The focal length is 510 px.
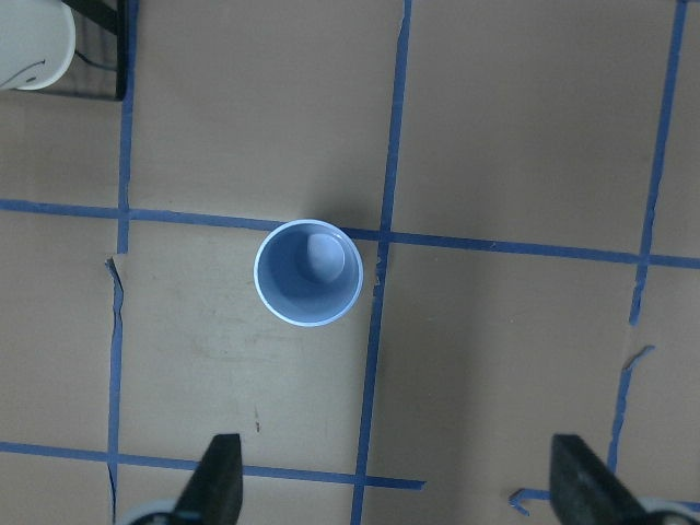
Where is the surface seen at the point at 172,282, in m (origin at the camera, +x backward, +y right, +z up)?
(-0.471, -0.168, -0.017)

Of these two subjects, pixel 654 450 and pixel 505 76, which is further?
pixel 654 450

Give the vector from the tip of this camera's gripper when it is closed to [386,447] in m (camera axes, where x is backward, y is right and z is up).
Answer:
(-0.328, 0.020, -0.119)

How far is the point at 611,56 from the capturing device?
44.8 cm

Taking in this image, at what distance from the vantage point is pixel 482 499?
0.493 metres

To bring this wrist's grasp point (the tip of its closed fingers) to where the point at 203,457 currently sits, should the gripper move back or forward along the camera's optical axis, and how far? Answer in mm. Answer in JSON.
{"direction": "back", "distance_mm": 30}

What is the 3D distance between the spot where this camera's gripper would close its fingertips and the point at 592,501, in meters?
0.060

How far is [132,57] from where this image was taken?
449 mm

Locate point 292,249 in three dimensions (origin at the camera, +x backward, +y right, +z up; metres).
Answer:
(-0.463, -0.055, 0.013)

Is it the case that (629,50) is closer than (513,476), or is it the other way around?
(629,50)

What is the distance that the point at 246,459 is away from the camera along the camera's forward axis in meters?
0.489

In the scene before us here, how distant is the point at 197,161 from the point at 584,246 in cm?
36.2

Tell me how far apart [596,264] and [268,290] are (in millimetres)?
301

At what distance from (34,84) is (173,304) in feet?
0.685

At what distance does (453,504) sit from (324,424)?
14.9 centimetres

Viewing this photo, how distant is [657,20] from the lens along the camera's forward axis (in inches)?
17.52

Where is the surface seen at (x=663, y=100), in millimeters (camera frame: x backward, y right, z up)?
(-452, 278, 147)

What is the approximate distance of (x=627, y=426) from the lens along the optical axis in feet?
1.590

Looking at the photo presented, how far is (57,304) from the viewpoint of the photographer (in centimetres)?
47.3

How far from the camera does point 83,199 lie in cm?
46.2

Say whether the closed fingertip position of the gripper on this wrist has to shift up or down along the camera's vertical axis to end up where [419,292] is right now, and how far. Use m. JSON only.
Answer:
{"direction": "up", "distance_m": 0.031}

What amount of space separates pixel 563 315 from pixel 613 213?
0.103 m

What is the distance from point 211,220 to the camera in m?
0.465

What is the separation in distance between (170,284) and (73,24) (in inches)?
8.79
